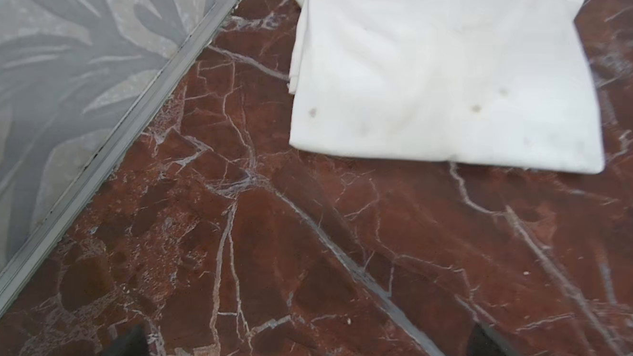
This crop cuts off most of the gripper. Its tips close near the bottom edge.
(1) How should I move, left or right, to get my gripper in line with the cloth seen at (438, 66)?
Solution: right
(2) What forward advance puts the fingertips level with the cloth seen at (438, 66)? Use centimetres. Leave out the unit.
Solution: 19.7
